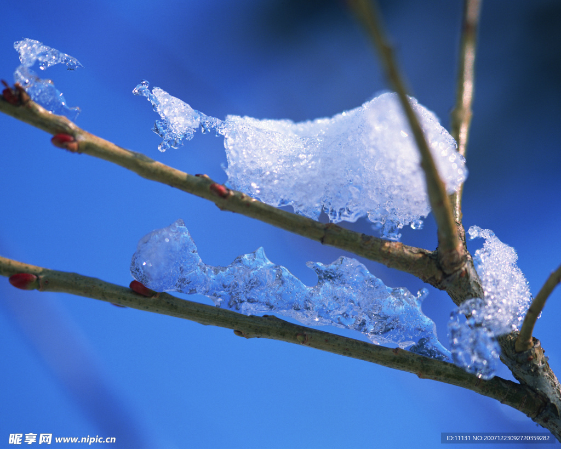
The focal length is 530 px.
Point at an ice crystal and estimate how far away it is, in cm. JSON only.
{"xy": [326, 159], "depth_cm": 11.9}
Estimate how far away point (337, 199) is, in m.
0.118
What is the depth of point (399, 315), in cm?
12.6
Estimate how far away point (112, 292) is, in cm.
10.8
